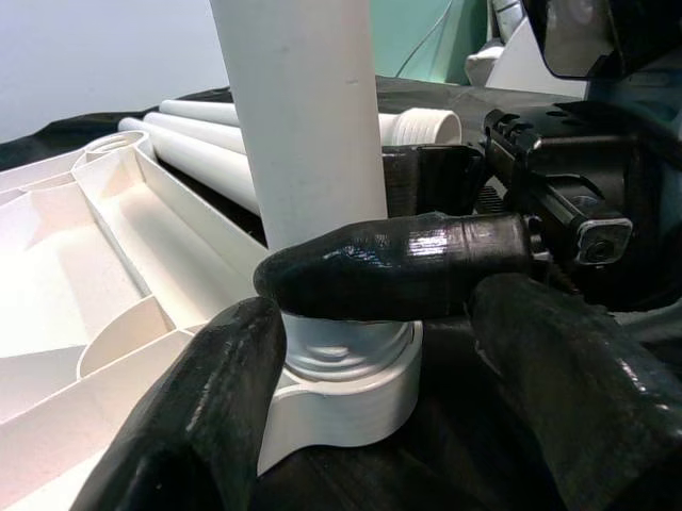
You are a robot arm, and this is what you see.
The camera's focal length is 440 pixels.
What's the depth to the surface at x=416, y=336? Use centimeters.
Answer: About 14.6 centimetres.
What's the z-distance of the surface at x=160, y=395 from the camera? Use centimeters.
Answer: 6.2 centimetres or so.
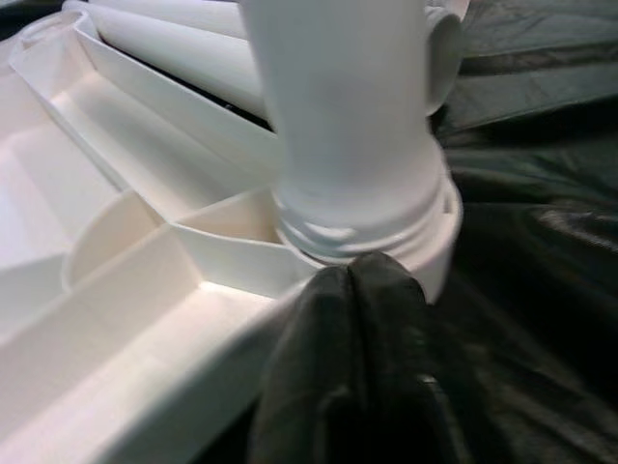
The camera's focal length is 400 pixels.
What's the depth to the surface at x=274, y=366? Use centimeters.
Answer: About 6.4 centimetres.
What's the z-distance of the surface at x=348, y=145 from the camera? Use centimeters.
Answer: 8.8 centimetres or so.
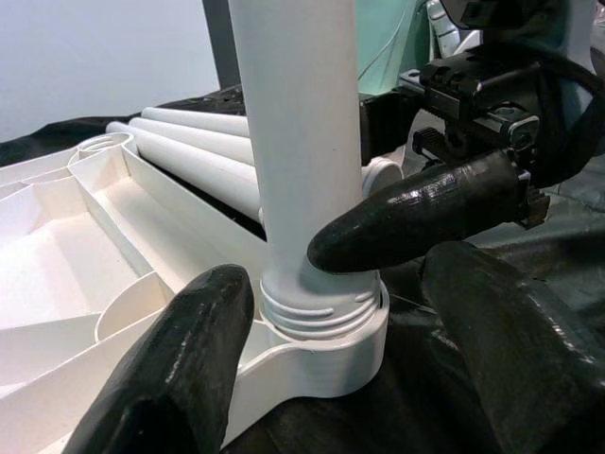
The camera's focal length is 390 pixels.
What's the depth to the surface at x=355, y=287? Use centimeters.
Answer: About 14.6 centimetres.
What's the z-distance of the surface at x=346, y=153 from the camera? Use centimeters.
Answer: 13.0 centimetres or so.
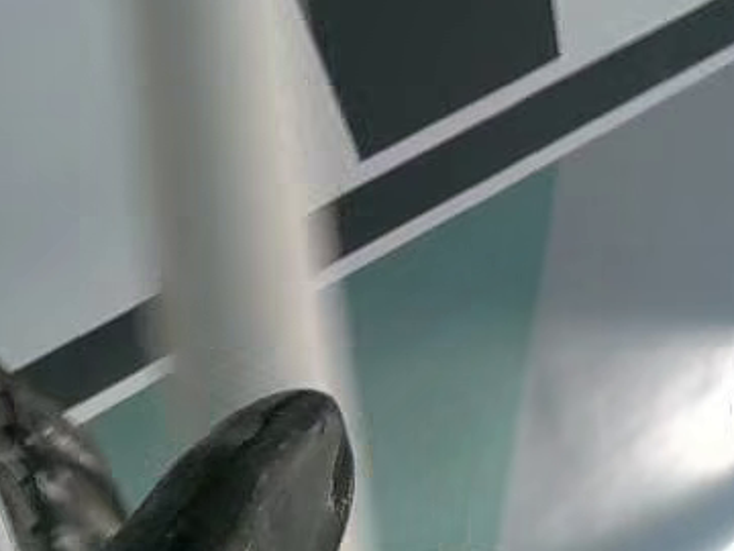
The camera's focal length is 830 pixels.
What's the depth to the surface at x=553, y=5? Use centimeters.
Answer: About 75.2 centimetres.
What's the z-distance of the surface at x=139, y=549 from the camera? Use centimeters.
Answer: 6.7 centimetres or so.
